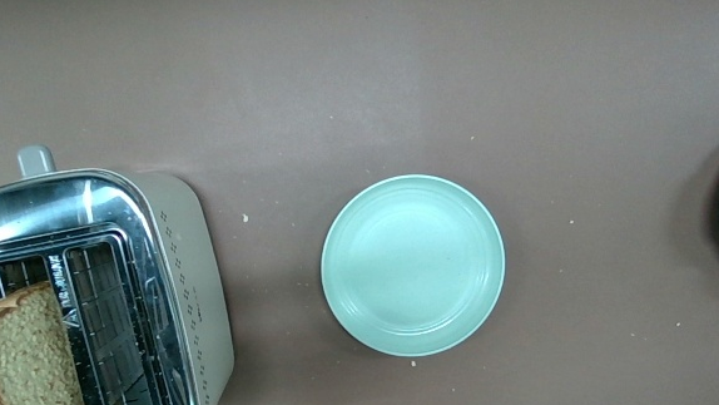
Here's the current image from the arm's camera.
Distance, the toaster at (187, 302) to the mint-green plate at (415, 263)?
26.0 centimetres.
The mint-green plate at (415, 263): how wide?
20.0 centimetres.
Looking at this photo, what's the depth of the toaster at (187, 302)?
39.7 centimetres.
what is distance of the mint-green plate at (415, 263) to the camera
54.2 centimetres.
